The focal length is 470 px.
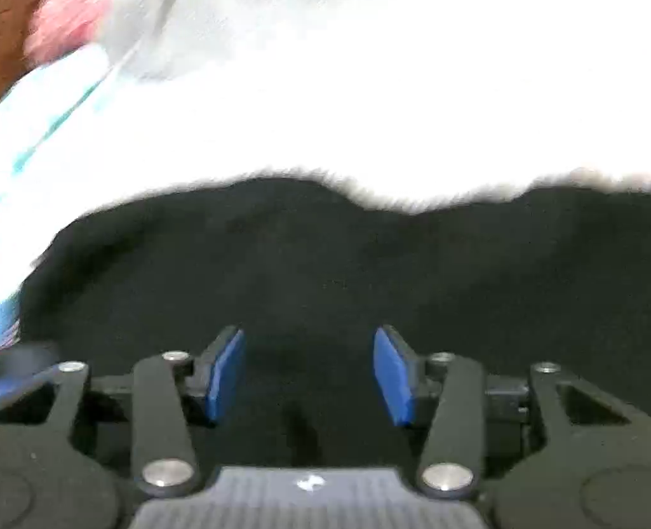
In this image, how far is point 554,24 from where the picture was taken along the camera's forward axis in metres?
0.354

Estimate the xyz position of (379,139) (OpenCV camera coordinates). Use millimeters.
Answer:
(43, -98, 363)

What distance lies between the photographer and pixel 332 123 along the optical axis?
40.6 cm

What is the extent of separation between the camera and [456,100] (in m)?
0.352

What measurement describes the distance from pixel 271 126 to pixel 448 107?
0.178 metres

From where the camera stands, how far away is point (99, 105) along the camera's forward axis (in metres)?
0.758

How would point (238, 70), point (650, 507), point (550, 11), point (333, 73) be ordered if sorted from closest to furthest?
point (650, 507), point (550, 11), point (333, 73), point (238, 70)

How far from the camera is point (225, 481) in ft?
0.188

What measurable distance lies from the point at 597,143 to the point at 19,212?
0.765m

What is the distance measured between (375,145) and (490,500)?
33.1cm

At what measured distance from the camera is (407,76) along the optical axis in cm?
40.5

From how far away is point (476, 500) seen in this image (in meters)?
0.055

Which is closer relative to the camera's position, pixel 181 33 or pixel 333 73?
pixel 333 73

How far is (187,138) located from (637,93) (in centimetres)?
45.7

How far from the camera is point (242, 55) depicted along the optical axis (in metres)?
0.617

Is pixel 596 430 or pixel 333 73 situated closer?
pixel 596 430

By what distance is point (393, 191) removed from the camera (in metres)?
0.315

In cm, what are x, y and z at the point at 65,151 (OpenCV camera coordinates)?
(-45.0, -18.9, 71.6)

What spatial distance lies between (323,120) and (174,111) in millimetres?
284

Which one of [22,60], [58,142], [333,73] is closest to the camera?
[333,73]

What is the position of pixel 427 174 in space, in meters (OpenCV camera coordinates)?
(0.069, -0.060, 0.310)

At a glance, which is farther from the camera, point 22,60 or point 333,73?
point 22,60

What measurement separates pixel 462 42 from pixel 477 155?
0.171 meters
